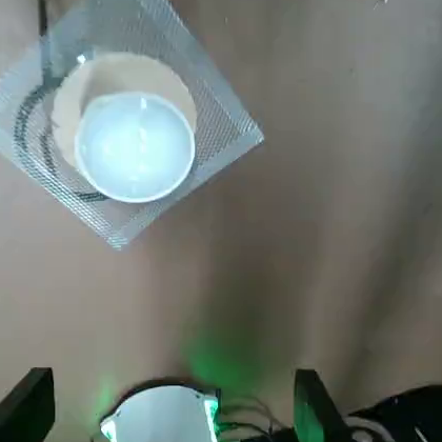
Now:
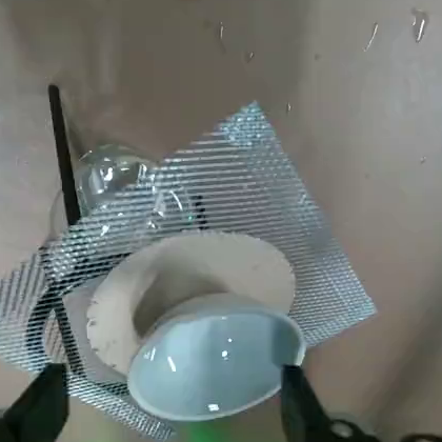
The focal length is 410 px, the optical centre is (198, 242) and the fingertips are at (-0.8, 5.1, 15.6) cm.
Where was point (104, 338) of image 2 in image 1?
[65, 140]
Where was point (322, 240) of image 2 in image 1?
[199, 56]
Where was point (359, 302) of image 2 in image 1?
[247, 127]
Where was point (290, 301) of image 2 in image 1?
[193, 120]
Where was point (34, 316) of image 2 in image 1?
[18, 117]
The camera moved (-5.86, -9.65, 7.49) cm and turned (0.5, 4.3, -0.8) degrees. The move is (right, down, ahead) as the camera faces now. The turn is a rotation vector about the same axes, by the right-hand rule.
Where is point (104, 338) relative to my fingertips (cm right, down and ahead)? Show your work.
In image 1: (65, 140)
Lens distortion: small
With the camera's turn undone = (65, 140) rotated by (-0.5, -4.3, 0.8) degrees = (32, 139)
Parallax in y = 139 − 338 = -199 px
Pixels from centre = 139 − 242 = -103 px
Depth = (focal length × move down − pixels from centre × move ahead) / parallax = (410 × (-9.65) − (-103) × 7.49) / (-199) = (-3956.5 − (-771.47)) / (-199) = -3185.03 / (-199) = 16.0 cm
Right of the camera = (x − centre x) × depth / focal length = (104 − 198) × 16.0 / 410 = -3.7 cm
Down from the camera = (y − centre y) × depth / focal length = (338 − 242) × 16.0 / 410 = 3.7 cm
From the fingertips = (right, down, depth) − fingertips = (-3.7, 3.7, 16.0) − (-0.8, 5.1, 15.6) = (-2.9, -1.4, 0.4) cm
Would the fingertips close on that exact spot? maybe
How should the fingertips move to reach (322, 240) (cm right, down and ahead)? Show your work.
In image 1: (199, 56)
Lens distortion: small
With the camera's turn undone = (199, 56) rotated by (-0.5, -4.3, 0.8) degrees = (171, 60)
Parallax in y = 60 − 240 = -180 px
Pixels from centre = 60 − 242 = -182 px
Depth = (focal length × move down − pixels from centre × move ahead) / parallax = (410 × (-9.65) − (-182) × 7.49) / (-180) = (-3956.5 − (-1363.18)) / (-180) = -2593.32 / (-180) = 14.4 cm
Right of the camera = (x − centre x) × depth / focal length = (322 − 198) × 14.4 / 410 = 4.4 cm
Down from the camera = (y − centre y) × depth / focal length = (240 − 242) × 14.4 / 410 = -0.1 cm
From the fingertips = (right, down, depth) − fingertips = (4.4, -0.1, 14.4) − (-0.8, 5.1, 15.6) = (5.2, -5.2, -1.2) cm
Would the fingertips close on that exact spot? no
